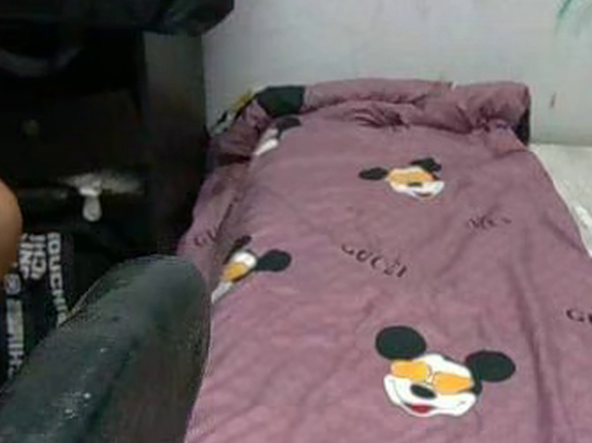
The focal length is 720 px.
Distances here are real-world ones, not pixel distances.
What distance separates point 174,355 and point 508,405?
24.28 inches

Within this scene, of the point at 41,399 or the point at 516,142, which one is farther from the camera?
the point at 516,142

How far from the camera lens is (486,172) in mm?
1145

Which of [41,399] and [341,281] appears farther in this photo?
[341,281]

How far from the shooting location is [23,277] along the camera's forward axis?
1.150m

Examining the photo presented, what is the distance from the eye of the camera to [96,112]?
1064 mm

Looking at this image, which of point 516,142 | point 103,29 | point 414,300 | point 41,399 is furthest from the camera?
point 516,142

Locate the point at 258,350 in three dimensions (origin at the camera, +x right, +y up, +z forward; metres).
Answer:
(-0.037, -0.131, 0.734)

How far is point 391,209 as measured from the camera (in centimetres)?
101.9

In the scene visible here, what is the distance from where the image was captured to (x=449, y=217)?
3.273ft

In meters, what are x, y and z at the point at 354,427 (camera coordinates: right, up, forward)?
(0.051, -0.182, 0.624)

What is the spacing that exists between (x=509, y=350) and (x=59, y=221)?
729 millimetres

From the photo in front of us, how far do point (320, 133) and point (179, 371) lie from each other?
1.180 m

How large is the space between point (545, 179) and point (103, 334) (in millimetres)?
1149

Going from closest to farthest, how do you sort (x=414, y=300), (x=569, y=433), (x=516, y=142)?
(x=569, y=433) → (x=414, y=300) → (x=516, y=142)

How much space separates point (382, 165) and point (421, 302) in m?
0.395

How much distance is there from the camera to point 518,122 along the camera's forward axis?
1.282 metres

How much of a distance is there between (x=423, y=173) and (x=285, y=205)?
239 mm

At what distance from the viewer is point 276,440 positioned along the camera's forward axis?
0.615 metres

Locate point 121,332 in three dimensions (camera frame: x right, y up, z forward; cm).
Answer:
(-1.8, -1.1, 7.6)

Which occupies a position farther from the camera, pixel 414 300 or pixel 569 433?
pixel 414 300

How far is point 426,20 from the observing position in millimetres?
1340

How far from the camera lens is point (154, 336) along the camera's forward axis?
0.262ft
